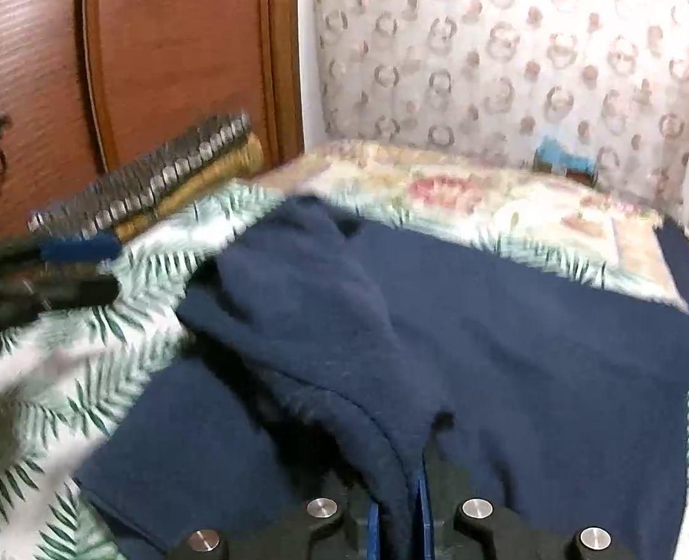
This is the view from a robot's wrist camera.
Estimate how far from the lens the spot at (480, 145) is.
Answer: approx. 1938 millimetres
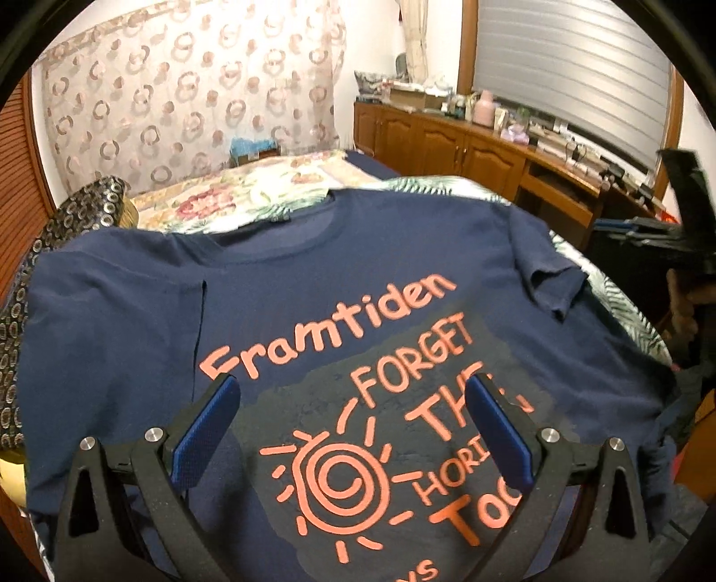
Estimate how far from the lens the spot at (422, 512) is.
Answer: approx. 111 millimetres
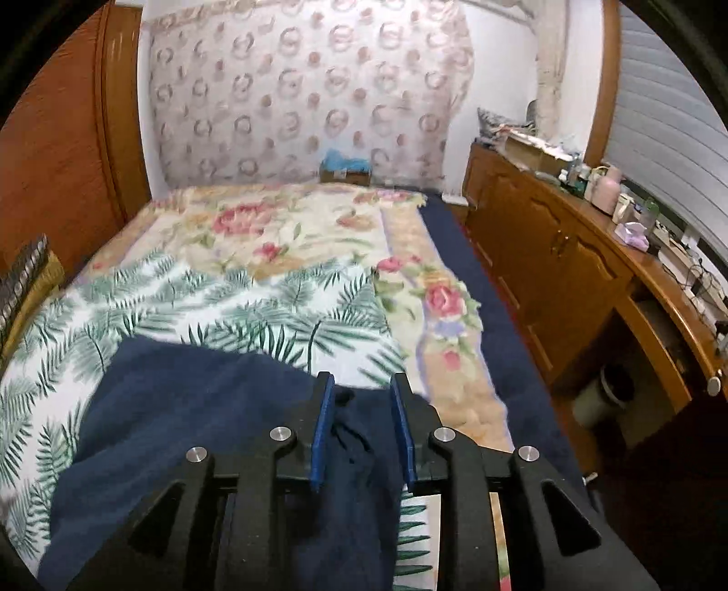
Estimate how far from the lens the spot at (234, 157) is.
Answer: approx. 1616 millimetres
